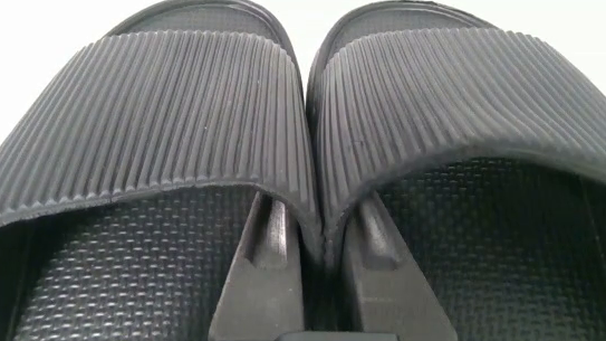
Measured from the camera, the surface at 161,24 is 0.130 m away.
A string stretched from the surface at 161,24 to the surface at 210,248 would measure 0.083 m.
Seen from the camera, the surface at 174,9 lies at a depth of 0.133 m.
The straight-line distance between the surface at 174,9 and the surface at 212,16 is 0.014 m.
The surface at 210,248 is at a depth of 0.124 m.
